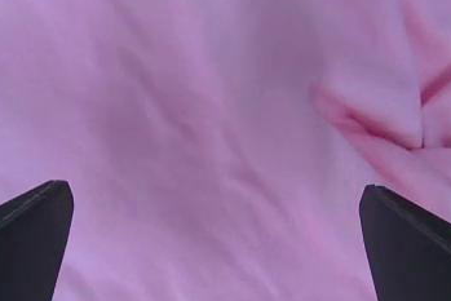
Find the distance between the pink cloth at (224, 53) and the camera.
approx. 23.8 centimetres
how far left-right is the pink cloth at (224, 53) relative to the hand
right: 0.4 centimetres
